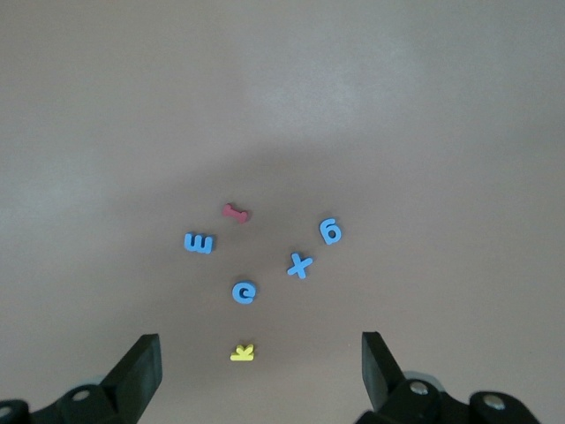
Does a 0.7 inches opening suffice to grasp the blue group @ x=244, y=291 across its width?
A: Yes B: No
B

